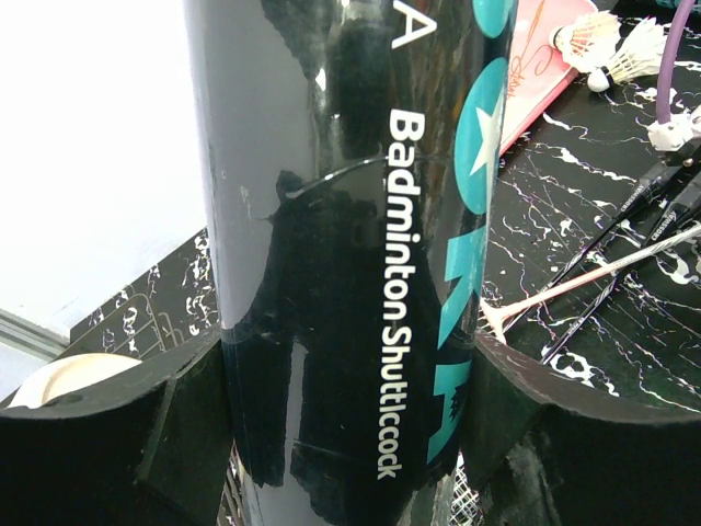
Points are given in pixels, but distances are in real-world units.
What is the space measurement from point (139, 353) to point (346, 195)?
2.067ft

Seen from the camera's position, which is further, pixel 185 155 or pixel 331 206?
pixel 185 155

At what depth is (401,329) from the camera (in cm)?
8.3

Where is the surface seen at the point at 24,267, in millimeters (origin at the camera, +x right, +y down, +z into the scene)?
(-477, 1, 615)

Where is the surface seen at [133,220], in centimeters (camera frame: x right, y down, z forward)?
(-33.7, -7.1, 65.3)

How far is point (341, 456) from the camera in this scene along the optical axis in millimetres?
93

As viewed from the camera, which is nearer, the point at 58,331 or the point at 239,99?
the point at 239,99

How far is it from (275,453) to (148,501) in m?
0.03

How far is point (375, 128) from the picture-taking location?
6.9cm

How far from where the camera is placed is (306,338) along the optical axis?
8.4 cm

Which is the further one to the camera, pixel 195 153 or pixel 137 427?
pixel 195 153

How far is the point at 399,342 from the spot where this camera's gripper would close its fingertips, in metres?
0.07

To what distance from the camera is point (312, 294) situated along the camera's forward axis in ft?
0.26

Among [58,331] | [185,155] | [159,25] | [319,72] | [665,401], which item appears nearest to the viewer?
[319,72]

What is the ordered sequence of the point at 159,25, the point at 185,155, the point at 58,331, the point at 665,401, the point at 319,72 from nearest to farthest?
1. the point at 319,72
2. the point at 665,401
3. the point at 159,25
4. the point at 185,155
5. the point at 58,331

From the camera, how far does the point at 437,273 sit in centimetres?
8.2

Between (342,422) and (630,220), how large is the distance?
1.421ft

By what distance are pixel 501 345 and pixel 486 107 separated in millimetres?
62

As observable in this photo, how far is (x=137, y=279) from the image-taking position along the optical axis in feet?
2.33

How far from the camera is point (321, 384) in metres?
0.09

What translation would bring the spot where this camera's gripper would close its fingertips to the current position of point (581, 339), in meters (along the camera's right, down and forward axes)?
(0.203, 0.044, 0.224)

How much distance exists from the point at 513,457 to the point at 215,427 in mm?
76

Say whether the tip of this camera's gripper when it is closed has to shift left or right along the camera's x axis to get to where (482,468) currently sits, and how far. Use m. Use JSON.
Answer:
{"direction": "right", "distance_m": 0.036}

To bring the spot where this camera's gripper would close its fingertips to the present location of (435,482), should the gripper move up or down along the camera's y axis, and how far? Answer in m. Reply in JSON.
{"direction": "down", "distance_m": 0.035}

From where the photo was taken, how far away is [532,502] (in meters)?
0.08

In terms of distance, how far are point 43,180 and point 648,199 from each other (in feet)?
2.34

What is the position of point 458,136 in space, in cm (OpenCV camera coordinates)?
(1.8, -2.2, 7.3)
